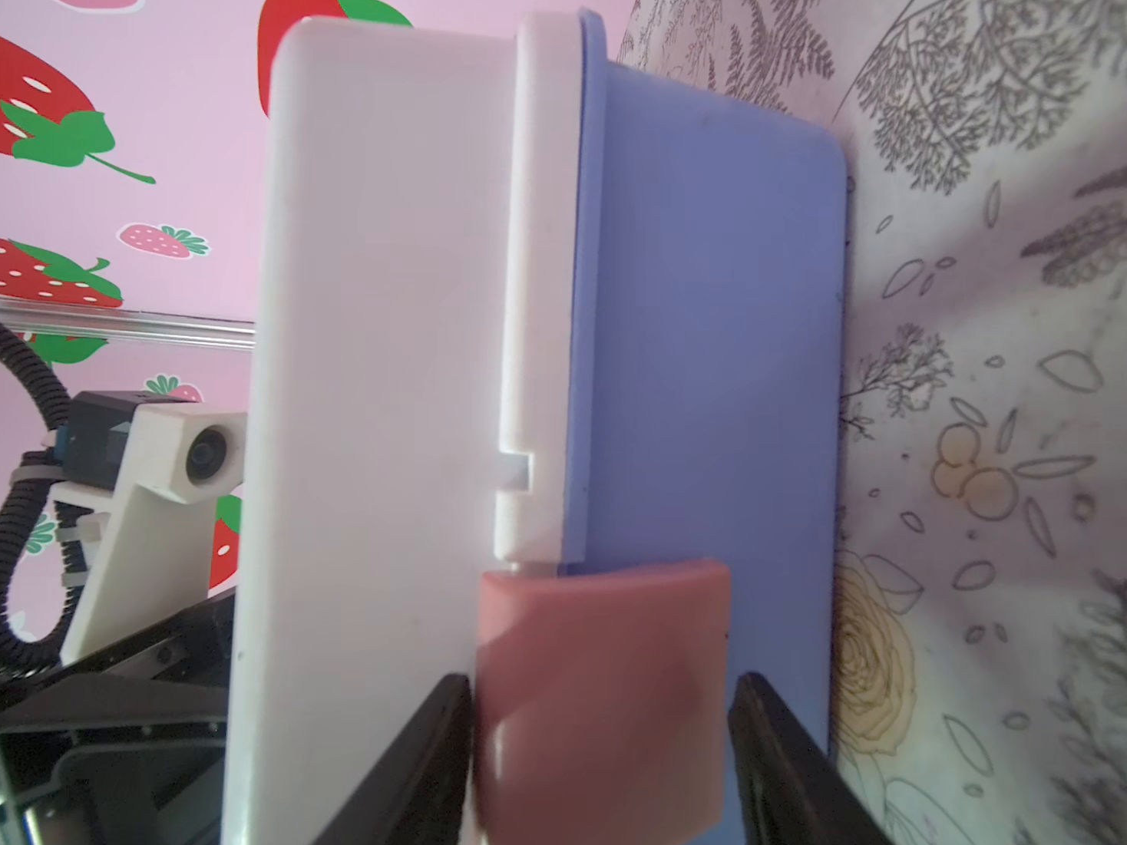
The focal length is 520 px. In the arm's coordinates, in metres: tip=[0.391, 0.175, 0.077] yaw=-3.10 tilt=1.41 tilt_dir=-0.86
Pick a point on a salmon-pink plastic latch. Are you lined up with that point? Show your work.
Salmon-pink plastic latch: at (603, 655)
Going straight down, the gripper lands at: (884, 696)
Gap right in the picture ≈ 0.011 m (measured in the arm's xy plane; from this camera angle, the point appears left of the landing spot)
Gap up in the picture ≈ 0.009 m
Picture right, in the arm's axes = (cos(yaw), sin(yaw)) = (cos(-3.10), sin(-3.10)) = (-0.999, -0.042)
Picture up, in the arm's axes = (-sin(yaw), cos(yaw)) = (0.042, -0.999)
Move = gap right × picture right + gap up × picture up = 0.011 × (-0.999, -0.042) + 0.009 × (0.042, -0.999) = (-0.011, -0.009) m
Target = tip + move = (0.391, 0.175) + (-0.011, -0.009) = (0.380, 0.166) m
Distance to move = √((-0.011)² + (-0.009)²) = 0.014 m
Lined up (within 0.02 m)? 0.014 < 0.02, so yes
